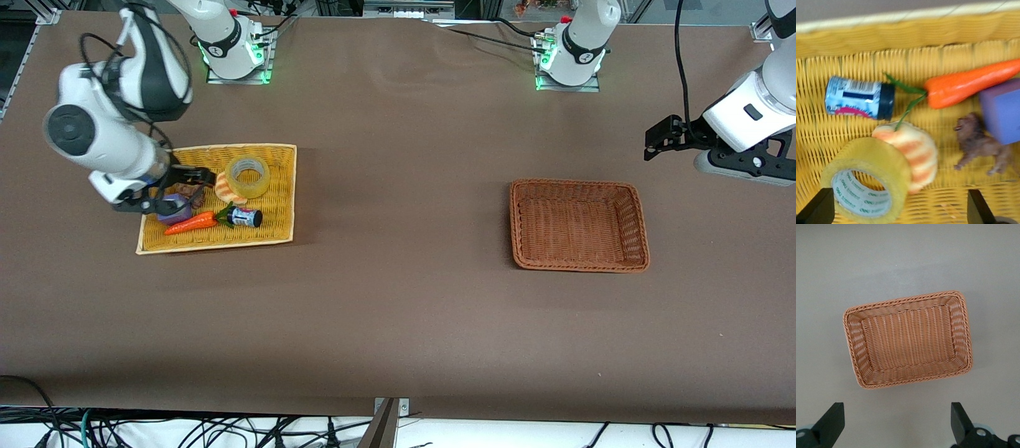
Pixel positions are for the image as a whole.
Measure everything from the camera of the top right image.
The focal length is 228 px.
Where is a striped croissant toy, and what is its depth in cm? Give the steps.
Position in the image: (912, 152)
Opposite edges: (893, 123), (931, 181)
Apparent span = sqrt((931 - 893)^2 + (181 - 123)^2) = 69 px
Actual span ≈ 9.8 cm
Depth = focal length * actual span / apparent span = 228 * 9.8 / 69 = 32.4 cm
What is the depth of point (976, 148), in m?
0.304
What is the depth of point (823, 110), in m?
0.316
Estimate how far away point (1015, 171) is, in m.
0.338
